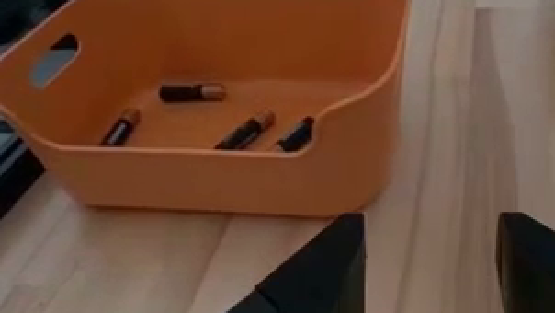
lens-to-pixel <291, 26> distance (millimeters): 374
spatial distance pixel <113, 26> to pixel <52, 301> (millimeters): 177
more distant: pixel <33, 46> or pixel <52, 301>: pixel <33, 46>
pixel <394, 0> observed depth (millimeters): 323
